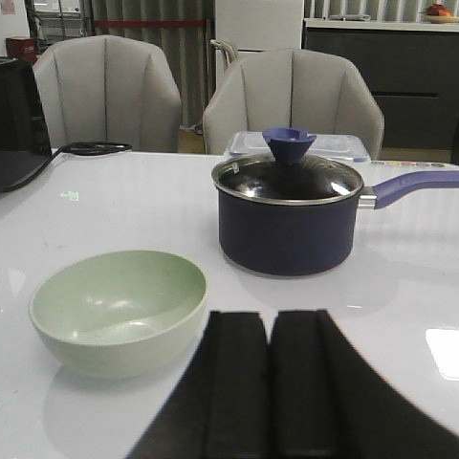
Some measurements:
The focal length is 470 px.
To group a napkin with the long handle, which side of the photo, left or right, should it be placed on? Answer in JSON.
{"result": "right"}

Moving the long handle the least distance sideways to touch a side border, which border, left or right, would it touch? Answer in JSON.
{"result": "right"}

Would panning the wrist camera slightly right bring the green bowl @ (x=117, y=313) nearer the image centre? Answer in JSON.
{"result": "no"}

